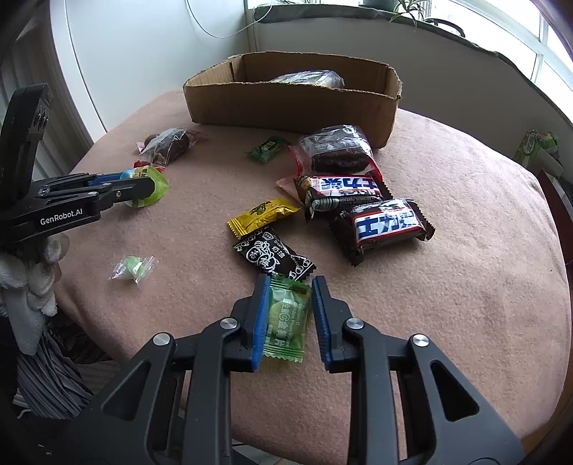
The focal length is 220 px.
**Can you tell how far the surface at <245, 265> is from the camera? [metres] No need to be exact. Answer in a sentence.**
The surface at <245, 265> sits 0.14 metres from the camera.

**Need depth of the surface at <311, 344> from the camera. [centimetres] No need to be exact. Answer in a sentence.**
The surface at <311, 344> sits 11 centimetres from the camera.

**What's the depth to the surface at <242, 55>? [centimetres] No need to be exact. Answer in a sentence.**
Seen from the camera, the surface at <242, 55> lies at a depth of 30 centimetres.

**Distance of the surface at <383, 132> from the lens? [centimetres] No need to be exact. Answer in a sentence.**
The surface at <383, 132> lies at roughly 19 centimetres from the camera.

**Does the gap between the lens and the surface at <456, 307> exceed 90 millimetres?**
yes

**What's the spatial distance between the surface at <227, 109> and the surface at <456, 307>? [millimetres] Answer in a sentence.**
Taking depth into account, the surface at <227, 109> and the surface at <456, 307> are 293 millimetres apart.

